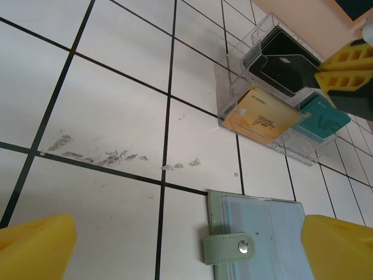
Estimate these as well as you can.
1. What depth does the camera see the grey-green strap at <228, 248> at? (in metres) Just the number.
0.184
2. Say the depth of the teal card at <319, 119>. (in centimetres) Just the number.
32.0
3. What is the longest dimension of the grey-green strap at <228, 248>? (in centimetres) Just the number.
4.3
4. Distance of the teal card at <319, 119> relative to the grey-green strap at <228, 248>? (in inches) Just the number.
9.3
